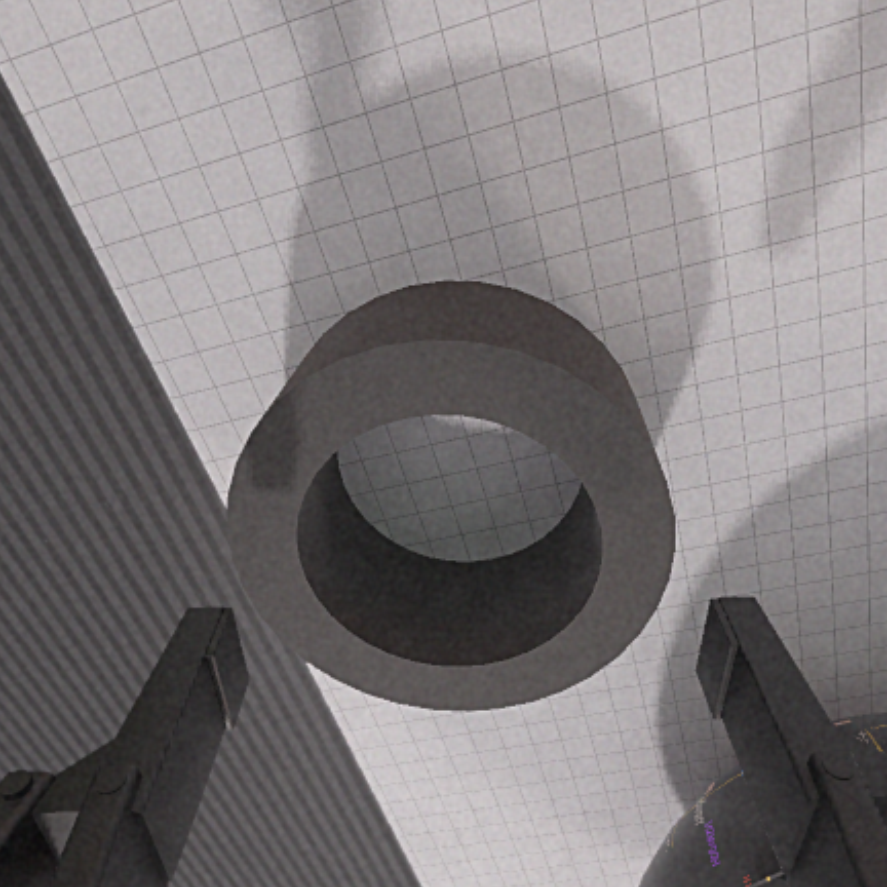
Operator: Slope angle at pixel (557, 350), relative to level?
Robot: 90 deg.
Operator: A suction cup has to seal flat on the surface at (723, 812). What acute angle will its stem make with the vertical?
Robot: 65 deg.
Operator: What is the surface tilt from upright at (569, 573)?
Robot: 0 deg.
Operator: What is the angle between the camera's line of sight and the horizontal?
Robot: 62 deg.
